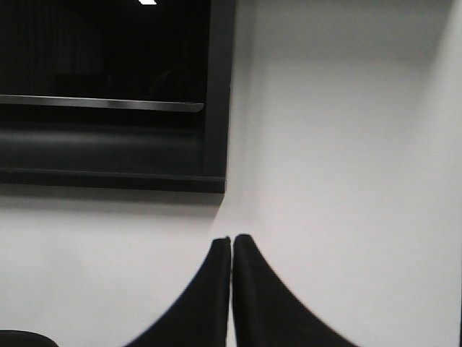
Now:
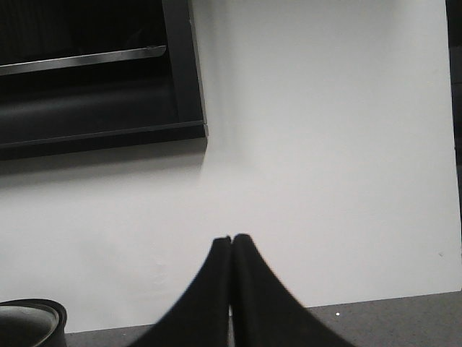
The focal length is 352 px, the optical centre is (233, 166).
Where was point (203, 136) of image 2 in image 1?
[221, 192]
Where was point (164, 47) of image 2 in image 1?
[202, 105]
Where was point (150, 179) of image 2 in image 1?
[162, 224]
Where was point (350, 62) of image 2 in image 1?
[374, 144]
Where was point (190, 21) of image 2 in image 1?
[229, 84]
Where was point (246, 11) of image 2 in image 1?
[282, 81]
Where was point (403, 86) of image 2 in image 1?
[423, 174]
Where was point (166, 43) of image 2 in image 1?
[204, 102]
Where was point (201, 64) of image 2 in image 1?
[231, 122]
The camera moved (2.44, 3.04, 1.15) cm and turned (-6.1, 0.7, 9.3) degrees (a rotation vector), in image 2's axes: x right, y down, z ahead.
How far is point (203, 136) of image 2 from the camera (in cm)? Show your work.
In image 1: (221, 192)
Lens distortion: small
Without the rotation = (221, 192) rotated by (6.1, -0.7, -9.3) degrees = (218, 157)
Parallax in y = 157 - 136 = 21 px
Pixels from centre = 157 - 166 = -9 px
Depth = (focal length · move down - pixels from centre · move ahead) / parallax = (352 · 3.04 - (-9) · 1.15) / 21 = (1070.08 - (-10.35)) / 21 = 1080.43 / 21 = 51.4 cm
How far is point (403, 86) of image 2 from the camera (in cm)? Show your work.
In image 1: (423, 174)
Lens distortion: small
Without the rotation = (423, 174) rotated by (6.1, -0.7, -9.3) degrees = (415, 106)
Parallax in y = 106 - 86 = 20 px
Pixels from centre = 106 - 166 = -60 px
Depth = (focal length · move down - pixels from centre · move ahead) / parallax = (352 · 3.04 - (-60) · 1.15) / 20 = (1070.08 - (-69)) / 20 = 1139.08 / 20 = 57.0 cm
